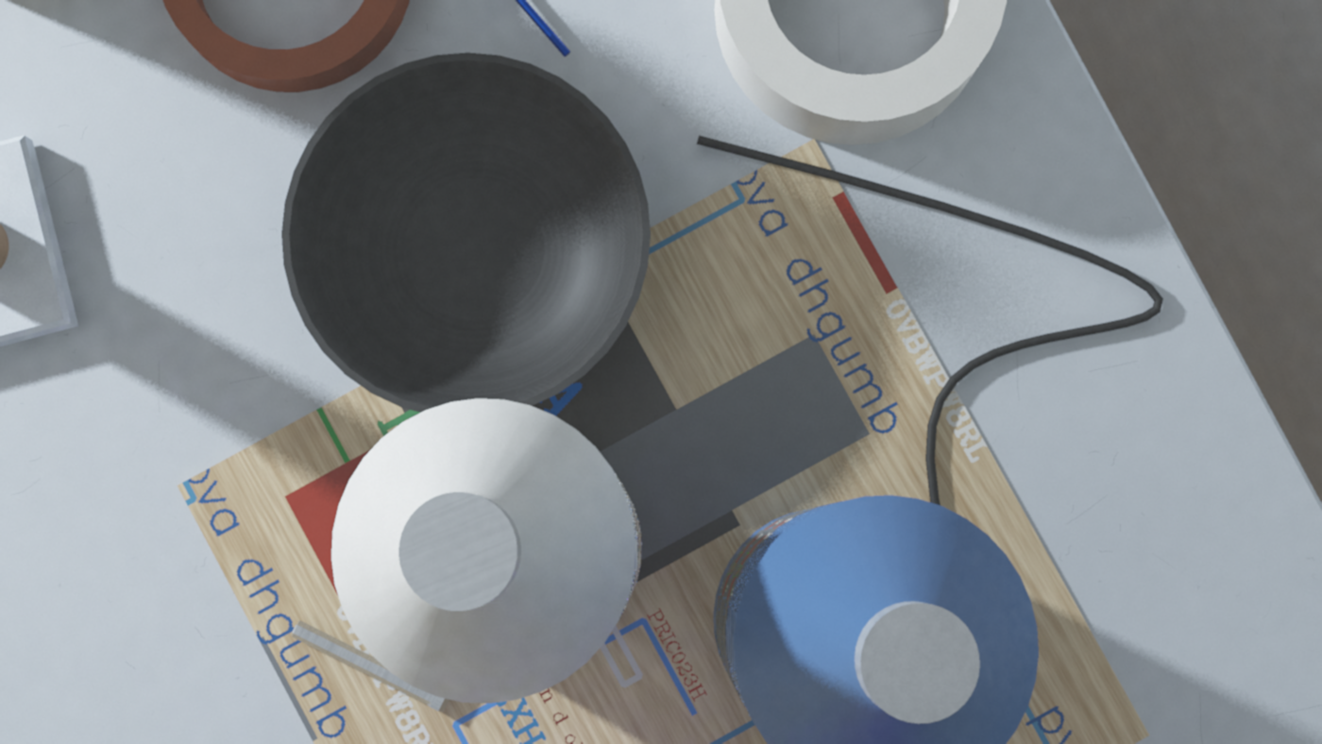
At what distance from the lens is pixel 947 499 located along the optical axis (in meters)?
0.842

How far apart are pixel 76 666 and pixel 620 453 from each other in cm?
23.3

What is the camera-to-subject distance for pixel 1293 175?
3.965 feet

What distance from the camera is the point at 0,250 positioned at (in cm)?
82.6

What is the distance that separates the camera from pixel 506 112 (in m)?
0.837

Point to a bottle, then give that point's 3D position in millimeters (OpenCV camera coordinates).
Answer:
[484,550], at (-44, 45, 531)

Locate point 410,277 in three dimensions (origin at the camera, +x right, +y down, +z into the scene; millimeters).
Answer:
(-101, -38, 845)

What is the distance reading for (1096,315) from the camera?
33.45 inches

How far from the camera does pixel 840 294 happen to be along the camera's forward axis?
0.849m

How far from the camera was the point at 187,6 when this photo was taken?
2.740 ft

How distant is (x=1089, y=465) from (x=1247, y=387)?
0.072m

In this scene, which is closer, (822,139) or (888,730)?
(888,730)

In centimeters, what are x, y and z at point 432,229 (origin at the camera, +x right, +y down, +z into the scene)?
(-9.2, -5.7, 84.7)

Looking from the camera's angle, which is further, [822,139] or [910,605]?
[822,139]

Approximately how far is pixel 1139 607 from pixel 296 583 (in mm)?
336

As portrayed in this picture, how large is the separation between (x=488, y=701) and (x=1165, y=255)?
0.382m

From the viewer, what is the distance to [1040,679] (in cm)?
83.7
